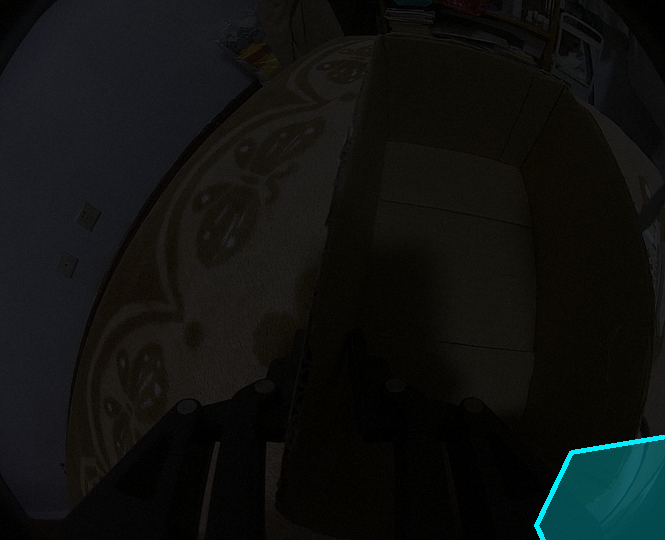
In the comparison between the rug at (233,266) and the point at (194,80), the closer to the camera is the rug at (233,266).
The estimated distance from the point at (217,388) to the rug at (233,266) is 103 millimeters.
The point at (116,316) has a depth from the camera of 231 millimeters.
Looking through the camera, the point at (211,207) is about 246 millimeters away.
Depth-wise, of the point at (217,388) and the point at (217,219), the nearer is the point at (217,388).
